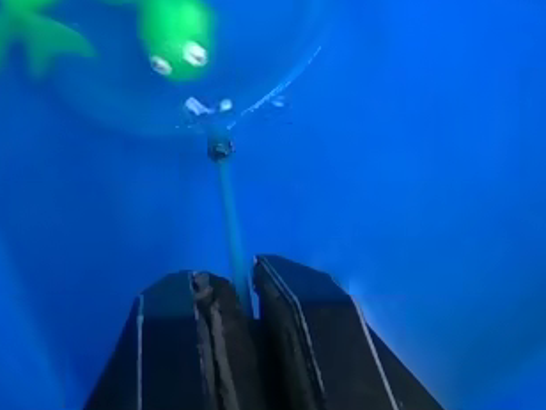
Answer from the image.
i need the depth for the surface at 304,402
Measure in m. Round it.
0.06 metres.
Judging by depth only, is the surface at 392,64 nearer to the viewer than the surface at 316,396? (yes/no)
No.
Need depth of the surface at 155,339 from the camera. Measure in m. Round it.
0.07 metres.
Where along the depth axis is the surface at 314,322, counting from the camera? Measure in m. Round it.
0.07 metres.
